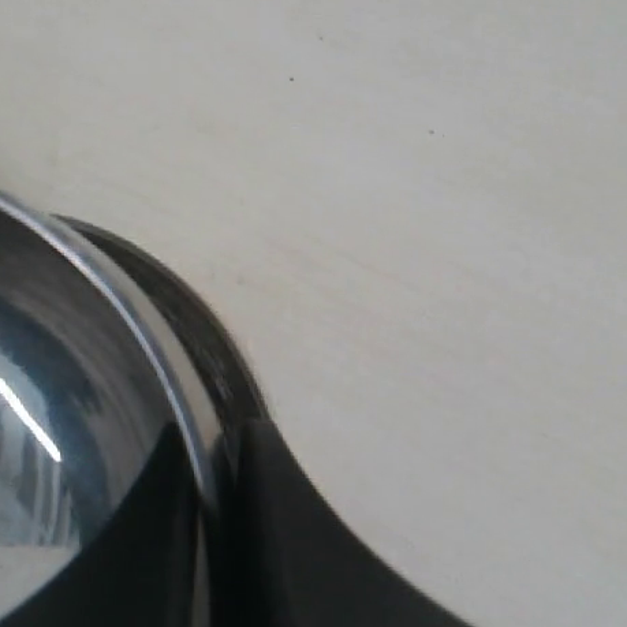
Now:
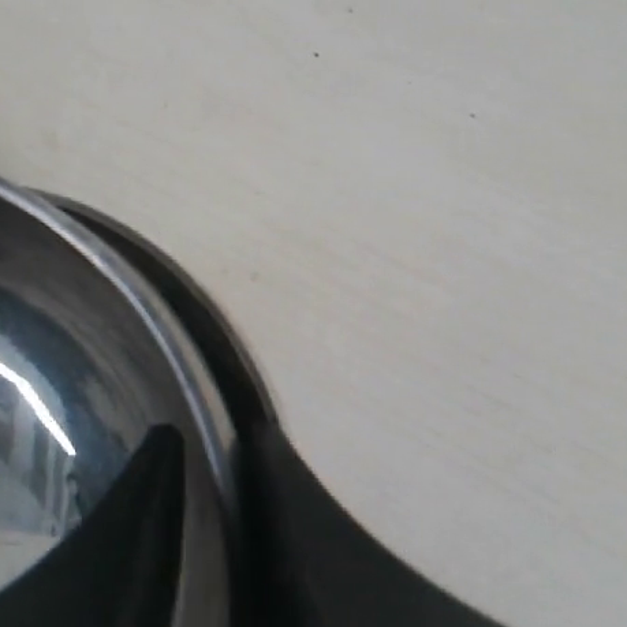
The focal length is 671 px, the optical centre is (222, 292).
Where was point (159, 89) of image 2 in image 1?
[151, 111]
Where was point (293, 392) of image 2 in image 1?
[274, 383]
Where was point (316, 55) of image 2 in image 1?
[292, 79]
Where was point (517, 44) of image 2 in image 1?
[470, 68]
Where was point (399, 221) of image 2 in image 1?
[368, 228]
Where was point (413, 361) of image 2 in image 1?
[382, 353]
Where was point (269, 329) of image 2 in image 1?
[253, 327]
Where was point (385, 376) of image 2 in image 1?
[357, 367]
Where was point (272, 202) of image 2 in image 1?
[254, 212]
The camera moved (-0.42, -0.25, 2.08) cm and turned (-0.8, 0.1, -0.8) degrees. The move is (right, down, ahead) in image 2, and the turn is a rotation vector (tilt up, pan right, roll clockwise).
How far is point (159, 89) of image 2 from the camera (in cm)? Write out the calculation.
Match in image 1: (151, 111)
Lens distortion: small
Corrected for the turn = (151, 111) rotated by (0.8, -0.1, 0.8) degrees = (152, 100)
Shift in y = 100 - 89 = 11 px
Pixels from centre = 100 - 292 = -192 px
Depth = (focal length × move down - pixels from centre × move ahead) / shift = (671 × (-0.25) - (-192) × 2.08) / 11 = (-167.75 - (-399.36)) / 11 = 231.61 / 11 = 21.1 cm
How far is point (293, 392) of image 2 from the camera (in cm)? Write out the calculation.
Match in image 1: (274, 383)
Lens distortion: small
Corrected for the turn = (274, 383) rotated by (0.8, -0.1, 0.8) degrees = (272, 374)
Shift in x = 272 - 293 = -21 px
Pixels from centre = 272 - 222 = 50 px
Depth = (focal length × move right - pixels from centre × move ahead) / shift = (671 × (-0.42) - 50 × 2.08) / (-21) = (-281.82 - 104) / (-21) = -385.82 / (-21) = 18.4 cm
